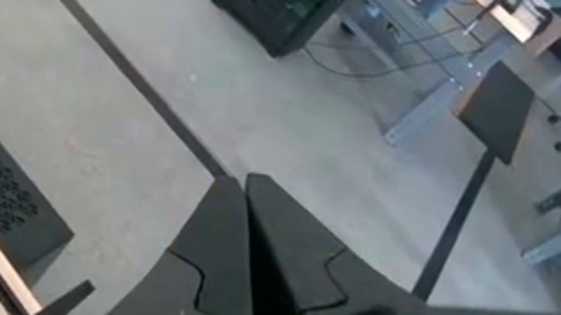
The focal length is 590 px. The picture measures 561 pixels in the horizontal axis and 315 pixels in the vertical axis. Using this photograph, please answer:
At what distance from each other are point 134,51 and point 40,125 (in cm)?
65.4

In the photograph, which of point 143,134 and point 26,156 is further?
point 143,134

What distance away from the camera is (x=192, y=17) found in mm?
2800

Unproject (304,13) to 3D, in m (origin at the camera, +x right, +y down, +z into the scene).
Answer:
(0.114, -0.718, 2.917)

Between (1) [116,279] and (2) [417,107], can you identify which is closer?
(1) [116,279]

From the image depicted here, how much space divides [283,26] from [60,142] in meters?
1.47

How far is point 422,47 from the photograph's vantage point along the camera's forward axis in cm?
308.6

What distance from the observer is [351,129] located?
308.1 cm

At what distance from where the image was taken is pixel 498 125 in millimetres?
4255

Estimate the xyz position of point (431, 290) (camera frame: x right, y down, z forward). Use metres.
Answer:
(0.618, 0.553, 2.676)

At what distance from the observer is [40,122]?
6.037 feet

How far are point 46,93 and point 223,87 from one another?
0.88m

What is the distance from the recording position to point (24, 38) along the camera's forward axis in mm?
2013

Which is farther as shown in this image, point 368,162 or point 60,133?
point 368,162

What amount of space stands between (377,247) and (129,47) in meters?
1.34

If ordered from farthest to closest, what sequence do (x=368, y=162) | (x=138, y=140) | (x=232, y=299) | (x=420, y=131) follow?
(x=420, y=131) → (x=368, y=162) → (x=138, y=140) → (x=232, y=299)

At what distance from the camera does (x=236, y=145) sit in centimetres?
242.2

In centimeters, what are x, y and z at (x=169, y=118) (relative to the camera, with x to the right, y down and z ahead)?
(-43.9, -15.3, 225.5)

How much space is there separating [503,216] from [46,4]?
2.70 m

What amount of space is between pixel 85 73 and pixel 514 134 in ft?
10.47

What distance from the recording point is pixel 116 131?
6.680 feet

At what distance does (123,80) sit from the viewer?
7.274ft

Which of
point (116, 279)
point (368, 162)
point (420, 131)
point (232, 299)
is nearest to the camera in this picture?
point (232, 299)
